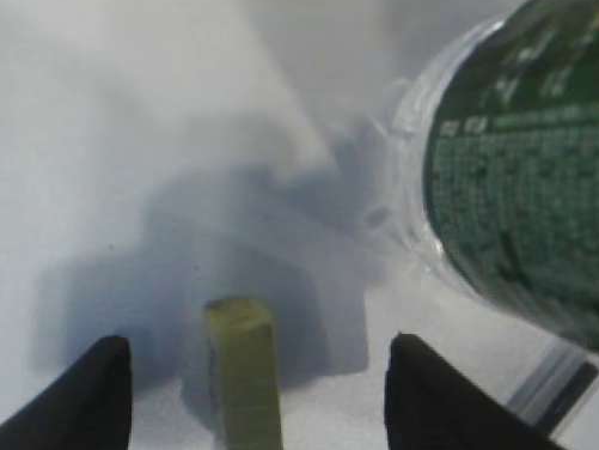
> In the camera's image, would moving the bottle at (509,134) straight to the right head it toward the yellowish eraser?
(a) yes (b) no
(b)
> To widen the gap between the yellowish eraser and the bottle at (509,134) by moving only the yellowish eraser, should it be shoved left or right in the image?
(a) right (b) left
(b)
